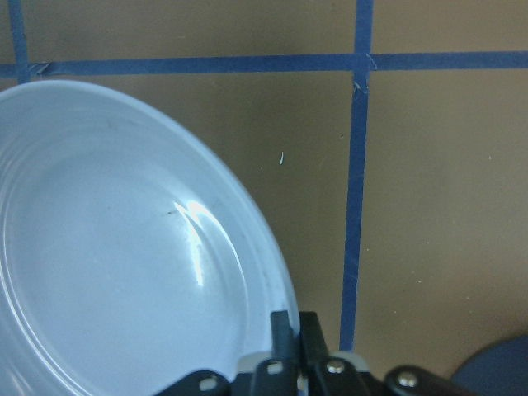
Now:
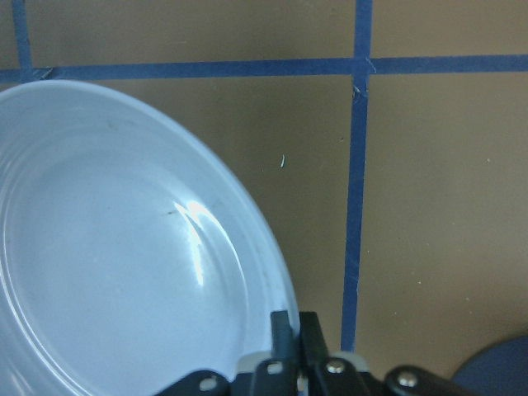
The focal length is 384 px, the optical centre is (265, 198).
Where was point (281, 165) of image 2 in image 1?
[280, 162]
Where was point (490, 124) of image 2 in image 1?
[492, 121]
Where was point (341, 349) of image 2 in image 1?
[341, 349]
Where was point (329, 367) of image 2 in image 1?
on the gripper
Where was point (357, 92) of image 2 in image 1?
[357, 89]
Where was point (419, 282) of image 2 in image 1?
[419, 281]
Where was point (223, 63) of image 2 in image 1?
[221, 58]
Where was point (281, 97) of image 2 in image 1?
[281, 94]
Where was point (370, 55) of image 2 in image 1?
[371, 51]
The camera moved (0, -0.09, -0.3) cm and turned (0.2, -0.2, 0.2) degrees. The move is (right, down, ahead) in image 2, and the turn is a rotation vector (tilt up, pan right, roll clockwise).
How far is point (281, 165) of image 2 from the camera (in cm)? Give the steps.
Match in image 1: (280, 162)
Lens distortion: small
Corrected for the turn = (280, 162) rotated by (-0.2, 0.2, -0.2) degrees = (281, 163)
Disparity in y = 163 - 165 = -2 px, too small to triangulate
Estimated depth: about 26.1 cm
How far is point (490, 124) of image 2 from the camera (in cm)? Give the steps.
Match in image 1: (492, 121)
Lens distortion: small
Corrected for the turn = (492, 121) rotated by (-0.2, 0.2, -0.2) degrees = (493, 121)
Disparity in x = 493 - 490 = 3 px, too small to triangulate
Estimated depth: about 23.5 cm
